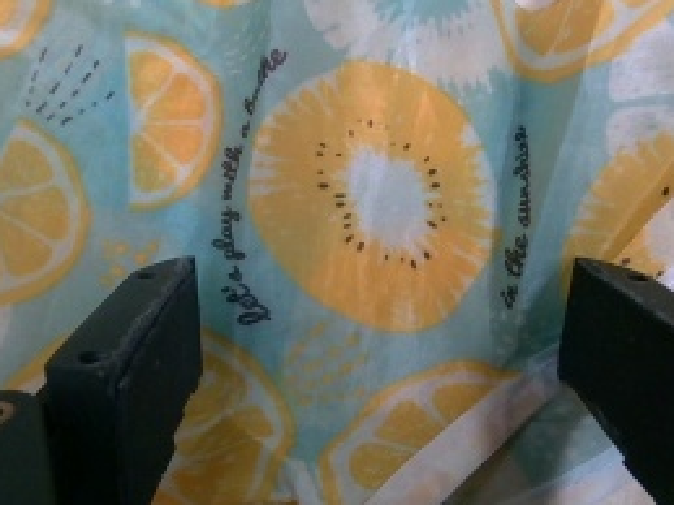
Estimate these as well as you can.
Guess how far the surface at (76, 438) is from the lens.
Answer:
Around 0.07 m.
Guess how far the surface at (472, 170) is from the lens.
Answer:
Around 0.09 m.
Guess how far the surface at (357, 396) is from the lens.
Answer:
Around 0.09 m.
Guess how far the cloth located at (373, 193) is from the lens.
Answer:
Around 0.09 m.
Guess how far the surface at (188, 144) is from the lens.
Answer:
Around 0.09 m.
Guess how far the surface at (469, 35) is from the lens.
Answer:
Around 0.10 m.
